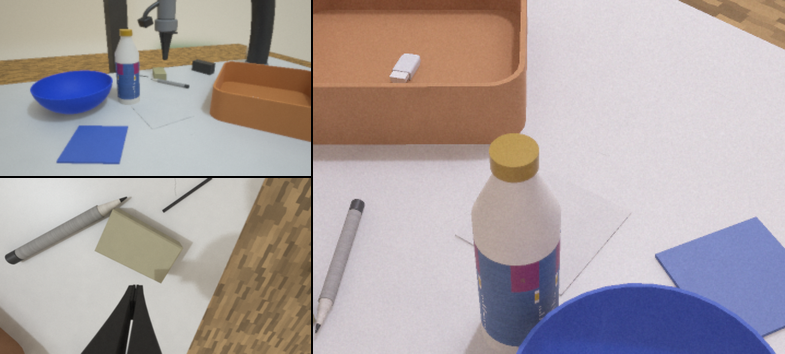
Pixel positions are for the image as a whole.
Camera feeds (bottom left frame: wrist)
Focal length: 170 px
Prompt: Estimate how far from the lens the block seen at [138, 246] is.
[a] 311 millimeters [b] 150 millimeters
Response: b

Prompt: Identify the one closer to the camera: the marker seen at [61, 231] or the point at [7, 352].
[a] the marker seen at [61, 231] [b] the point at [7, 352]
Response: a

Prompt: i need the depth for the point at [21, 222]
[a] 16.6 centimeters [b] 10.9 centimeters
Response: a

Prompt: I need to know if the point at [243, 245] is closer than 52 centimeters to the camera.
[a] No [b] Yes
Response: a

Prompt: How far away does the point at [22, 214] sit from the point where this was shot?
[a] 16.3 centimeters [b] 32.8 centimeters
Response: a

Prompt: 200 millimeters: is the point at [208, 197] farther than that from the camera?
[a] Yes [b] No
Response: b

